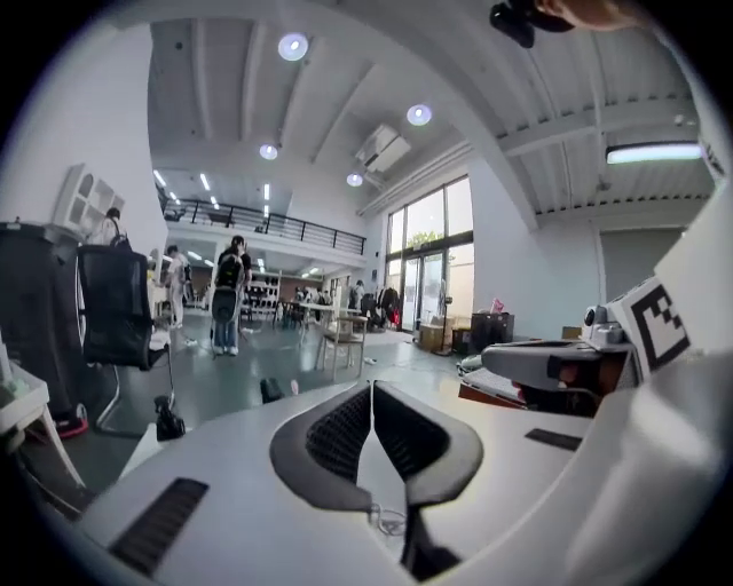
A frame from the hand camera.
The range from the camera to the point at (399,242) is 5.50 m.
In the real scene, the point at (386,372) and the point at (320,192) are separated by 5.84 m, point to point.
Measured in 3D, the distance from the point at (329,169) to the point at (399,242) is 3.43 m.
The point at (255,171) is at a depth of 3.98 m.
How much farther the point at (320,192) is than the point at (386,372) from the camera: 3.19 m.
